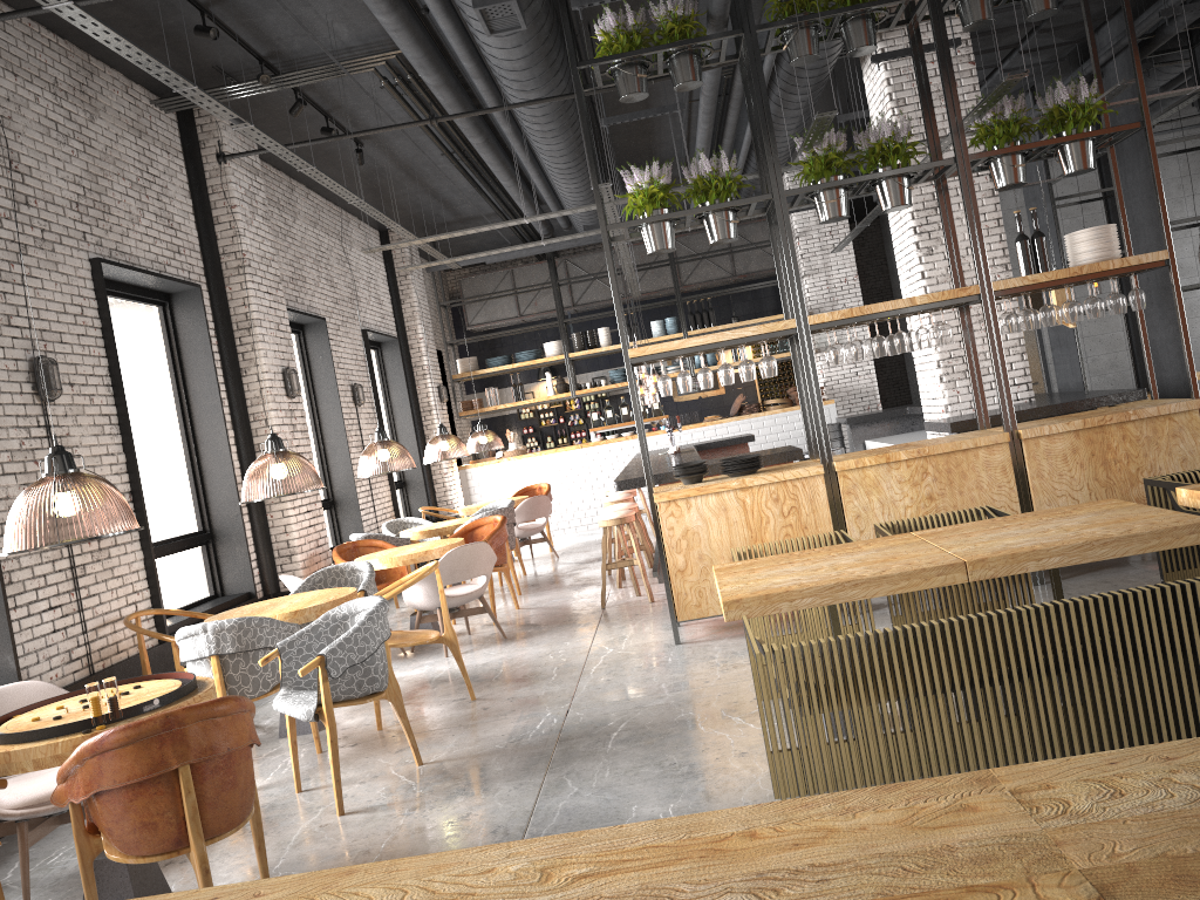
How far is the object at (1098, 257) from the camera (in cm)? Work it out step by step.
Edges: (1068, 260), (1120, 251)
Actual size: about 35.9 cm
Size in the image = sqrt((1120 - 1068)^2 + (260 - 251)^2) = 53 px
Focal length: about 1040 px
Distance from the camera = focal length * actual size / size in the image = 1040 * 35.9 / 53 = 704.5 cm
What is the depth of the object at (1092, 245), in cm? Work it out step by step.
Edges: (1064, 241), (1119, 244)
Actual size: about 37.8 cm
Size in the image = sqrt((1119 - 1064)^2 + (244 - 241)^2) = 55 px
Distance from the camera = focal length * actual size / size in the image = 1040 * 37.8 / 55 = 714.8 cm
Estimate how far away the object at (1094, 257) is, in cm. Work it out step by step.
Edges: (1068, 259), (1121, 256)
Actual size: about 36.4 cm
Size in the image = sqrt((1121 - 1068)^2 + (259 - 256)^2) = 53 px
Distance from the camera = focal length * actual size / size in the image = 1040 * 36.4 / 53 = 714.3 cm
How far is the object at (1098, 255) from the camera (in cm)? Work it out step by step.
Edges: (1067, 256), (1121, 255)
Actual size: about 36.7 cm
Size in the image = sqrt((1121 - 1067)^2 + (256 - 255)^2) = 54 px
Distance from the camera = focal length * actual size / size in the image = 1040 * 36.7 / 54 = 706.8 cm
